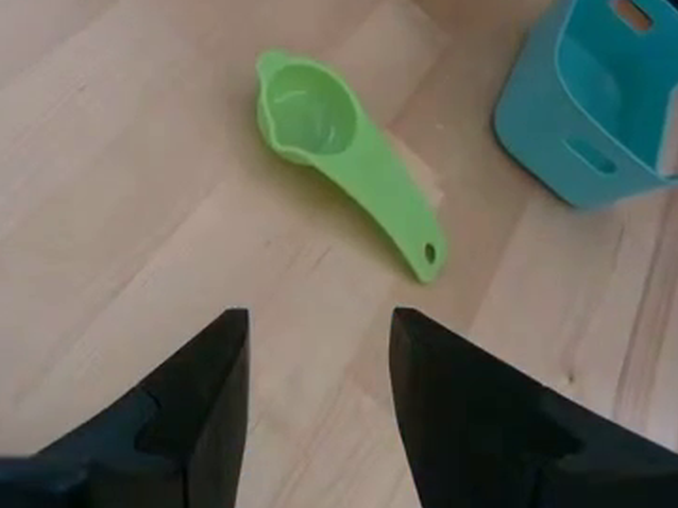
How far forward, along the gripper's axis, is the teal basket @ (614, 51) from the tips of the jaws?
[1] 35.0 cm
[2] 16.8 cm
[1]
Need the left-right offset of the teal basket wrt the fingertips.
[1] left by 24.0 cm
[2] right by 24.0 cm
[2]
In the camera on the hand, the teal basket is how much up or down from the gripper center line?
[1] up by 2.5 cm
[2] down by 2.5 cm
[1]
